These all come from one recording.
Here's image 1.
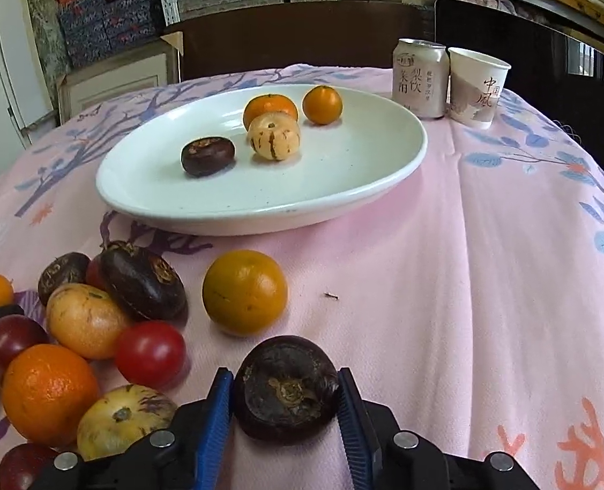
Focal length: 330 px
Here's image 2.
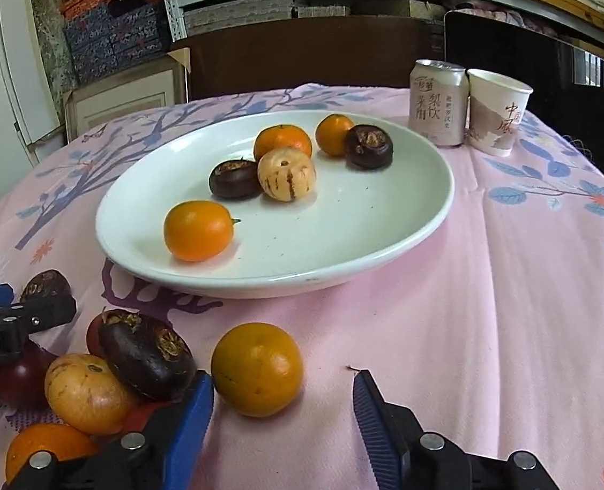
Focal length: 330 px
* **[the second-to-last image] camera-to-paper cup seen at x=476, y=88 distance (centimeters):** 29
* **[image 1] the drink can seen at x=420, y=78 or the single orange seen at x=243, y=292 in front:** single orange
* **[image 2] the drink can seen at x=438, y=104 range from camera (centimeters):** 30
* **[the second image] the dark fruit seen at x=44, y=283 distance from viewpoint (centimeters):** 17
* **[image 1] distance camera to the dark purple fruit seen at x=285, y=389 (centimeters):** 10
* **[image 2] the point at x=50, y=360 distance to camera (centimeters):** 14
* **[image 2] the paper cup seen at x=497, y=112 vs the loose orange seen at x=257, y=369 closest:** loose orange
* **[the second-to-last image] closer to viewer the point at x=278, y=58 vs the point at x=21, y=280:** point at x=21, y=280
